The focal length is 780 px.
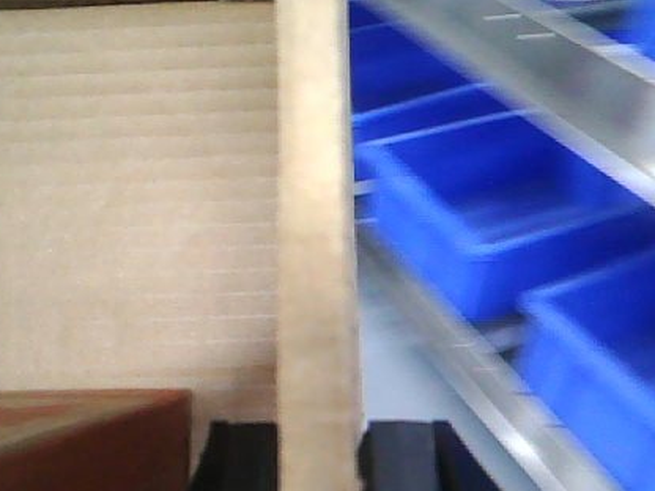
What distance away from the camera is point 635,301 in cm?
104.0

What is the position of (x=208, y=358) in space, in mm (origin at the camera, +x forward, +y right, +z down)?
(265, -41, 38)

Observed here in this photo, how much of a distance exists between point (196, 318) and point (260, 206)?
45 mm

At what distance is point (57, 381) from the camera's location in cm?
26.8

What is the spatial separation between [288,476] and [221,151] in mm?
208

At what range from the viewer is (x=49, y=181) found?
278mm

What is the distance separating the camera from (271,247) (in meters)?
0.268

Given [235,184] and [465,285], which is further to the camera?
[465,285]

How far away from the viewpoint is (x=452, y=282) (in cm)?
104.1

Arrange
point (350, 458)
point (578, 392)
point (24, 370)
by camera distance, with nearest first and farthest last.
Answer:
point (350, 458), point (24, 370), point (578, 392)

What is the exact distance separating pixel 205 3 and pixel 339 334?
0.694 feet

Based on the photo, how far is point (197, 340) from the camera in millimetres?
266

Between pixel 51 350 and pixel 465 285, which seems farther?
pixel 465 285

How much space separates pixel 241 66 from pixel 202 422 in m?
0.123

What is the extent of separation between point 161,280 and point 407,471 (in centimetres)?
18.7

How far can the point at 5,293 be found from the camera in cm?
27.6

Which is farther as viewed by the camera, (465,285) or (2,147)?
(465,285)

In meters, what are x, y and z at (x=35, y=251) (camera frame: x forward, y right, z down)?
(0.276, -0.103, 0.002)

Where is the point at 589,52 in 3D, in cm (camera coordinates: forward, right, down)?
(70.3, 23.3, -17.2)

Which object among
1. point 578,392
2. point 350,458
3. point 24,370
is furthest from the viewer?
point 578,392

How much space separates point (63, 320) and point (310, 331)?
21.3cm

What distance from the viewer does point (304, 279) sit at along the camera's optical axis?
0.269 ft

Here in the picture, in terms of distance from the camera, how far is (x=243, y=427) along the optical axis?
0.106 m
